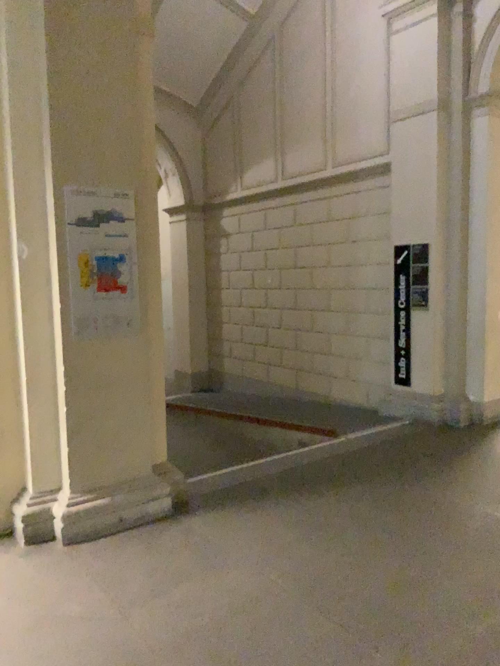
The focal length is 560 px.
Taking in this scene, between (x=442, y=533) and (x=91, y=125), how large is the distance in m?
3.16

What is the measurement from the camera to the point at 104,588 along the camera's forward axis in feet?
9.19

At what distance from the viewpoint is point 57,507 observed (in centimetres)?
331

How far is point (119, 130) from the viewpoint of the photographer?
3.40 metres

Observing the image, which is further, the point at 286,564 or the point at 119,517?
the point at 119,517

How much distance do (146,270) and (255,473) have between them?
1.75m

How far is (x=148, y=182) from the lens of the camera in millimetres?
3533

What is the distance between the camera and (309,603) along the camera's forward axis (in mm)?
2635

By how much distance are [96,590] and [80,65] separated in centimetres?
286

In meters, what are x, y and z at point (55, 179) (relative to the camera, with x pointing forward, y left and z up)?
(3.18, 1.11, 0.86)

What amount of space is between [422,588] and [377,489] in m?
1.23

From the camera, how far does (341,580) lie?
111 inches

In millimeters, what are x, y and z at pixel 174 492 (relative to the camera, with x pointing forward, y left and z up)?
(3670, 500, -1050)

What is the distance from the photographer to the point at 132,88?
3428mm

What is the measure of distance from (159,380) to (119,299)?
58cm

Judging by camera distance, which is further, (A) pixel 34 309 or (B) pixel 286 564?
(A) pixel 34 309

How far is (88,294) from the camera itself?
334 cm

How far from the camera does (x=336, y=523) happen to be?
3459 mm

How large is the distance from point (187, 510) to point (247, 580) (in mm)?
937

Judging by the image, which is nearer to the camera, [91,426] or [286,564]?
[286,564]

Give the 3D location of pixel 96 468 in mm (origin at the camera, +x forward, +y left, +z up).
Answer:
(3455, 951, -845)
